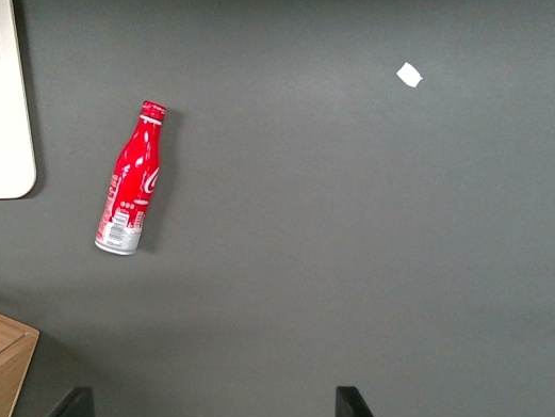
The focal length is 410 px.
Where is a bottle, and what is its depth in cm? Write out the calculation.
Position in the image: (137, 164)
Edge pixels: (113, 252), (155, 104)
Apparent size = sqrt((155 - 113)**2 + (252 - 104)**2) = 154 px
Physical size ~ 18.3 cm
Depth = focal length * physical size / apparent size = 410 * 18.3 / 154 = 48.7 cm
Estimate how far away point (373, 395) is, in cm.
58.8
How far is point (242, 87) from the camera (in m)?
0.504
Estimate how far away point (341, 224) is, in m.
0.536
